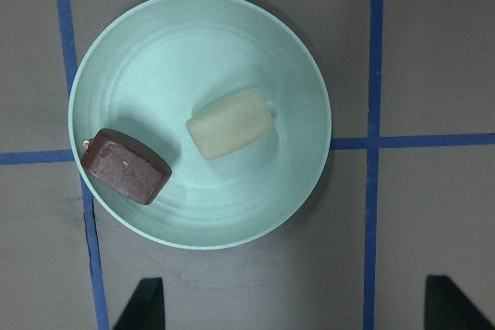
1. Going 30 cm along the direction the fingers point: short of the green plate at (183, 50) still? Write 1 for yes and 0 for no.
0
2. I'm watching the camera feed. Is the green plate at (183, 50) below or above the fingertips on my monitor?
Above
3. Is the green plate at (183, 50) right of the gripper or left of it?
Left
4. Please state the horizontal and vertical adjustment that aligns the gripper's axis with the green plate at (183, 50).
Left by 7.1 cm, up by 10.3 cm
